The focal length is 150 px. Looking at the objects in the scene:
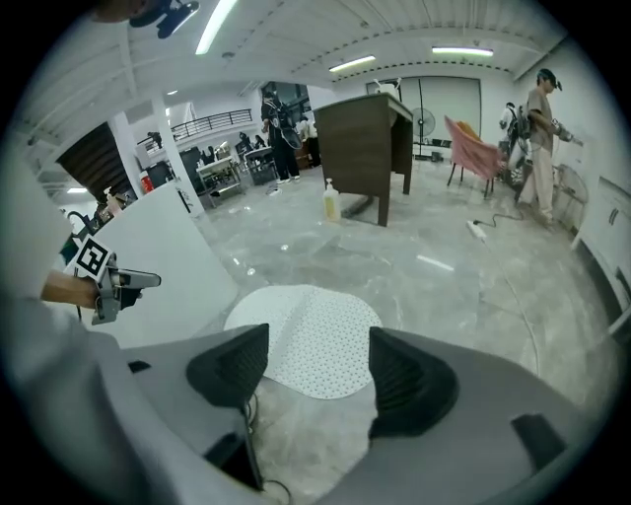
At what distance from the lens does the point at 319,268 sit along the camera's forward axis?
0.73 meters

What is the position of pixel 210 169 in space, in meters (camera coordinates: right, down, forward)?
(-2.010, -1.570, 2.191)

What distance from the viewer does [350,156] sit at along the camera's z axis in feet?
2.53

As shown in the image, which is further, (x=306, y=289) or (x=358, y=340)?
(x=306, y=289)

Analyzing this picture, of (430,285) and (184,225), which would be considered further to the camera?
(430,285)

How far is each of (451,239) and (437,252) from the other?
19.8cm

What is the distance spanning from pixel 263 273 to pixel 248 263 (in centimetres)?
17.0

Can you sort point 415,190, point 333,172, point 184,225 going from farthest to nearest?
point 415,190, point 333,172, point 184,225

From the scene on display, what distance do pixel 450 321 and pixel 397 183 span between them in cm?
175.0

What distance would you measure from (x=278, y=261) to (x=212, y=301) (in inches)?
15.66

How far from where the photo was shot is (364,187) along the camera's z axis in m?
0.84

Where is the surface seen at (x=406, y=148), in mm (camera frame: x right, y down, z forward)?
(806, -958, 1071)

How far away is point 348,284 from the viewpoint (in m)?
0.62

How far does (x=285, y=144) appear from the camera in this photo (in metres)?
2.30

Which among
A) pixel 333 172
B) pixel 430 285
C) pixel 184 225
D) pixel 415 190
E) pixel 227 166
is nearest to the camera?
pixel 184 225

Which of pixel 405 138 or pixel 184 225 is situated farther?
pixel 405 138

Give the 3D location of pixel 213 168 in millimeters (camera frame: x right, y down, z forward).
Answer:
(-1961, -1593, 2213)

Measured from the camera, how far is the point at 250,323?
0.54 metres

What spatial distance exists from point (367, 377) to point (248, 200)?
2531 millimetres

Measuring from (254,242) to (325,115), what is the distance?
38.17 inches

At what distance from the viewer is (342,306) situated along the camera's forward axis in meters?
0.54

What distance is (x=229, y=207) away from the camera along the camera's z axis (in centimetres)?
217.8

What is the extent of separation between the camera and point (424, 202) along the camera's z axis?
113.2cm
